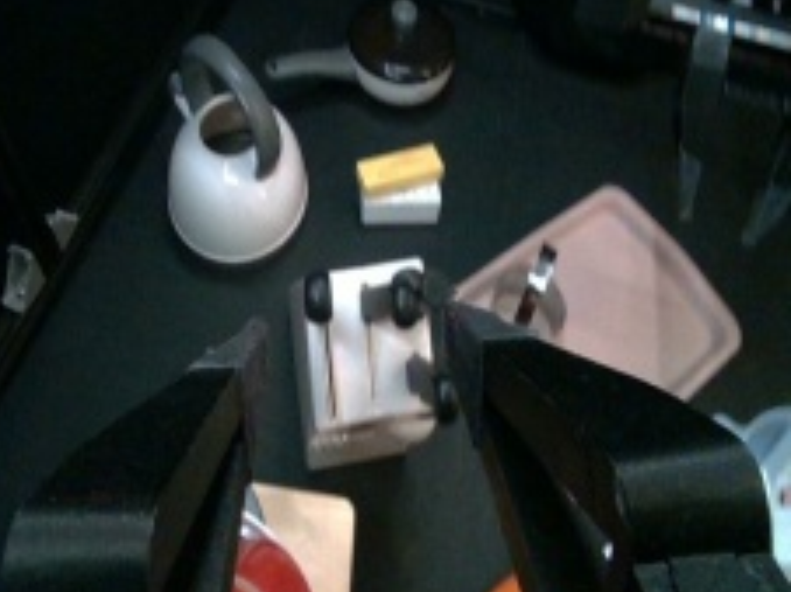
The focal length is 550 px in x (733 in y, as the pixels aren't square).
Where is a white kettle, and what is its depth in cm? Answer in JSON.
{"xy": [239, 176], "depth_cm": 42.8}
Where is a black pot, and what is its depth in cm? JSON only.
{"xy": [404, 36], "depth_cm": 54.5}
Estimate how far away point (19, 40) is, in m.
0.38
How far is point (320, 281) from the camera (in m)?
0.23
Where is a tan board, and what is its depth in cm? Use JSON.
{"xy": [323, 527], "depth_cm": 26.4}
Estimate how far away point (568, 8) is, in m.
0.59
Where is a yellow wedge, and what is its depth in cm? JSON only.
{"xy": [411, 183], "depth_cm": 47.8}
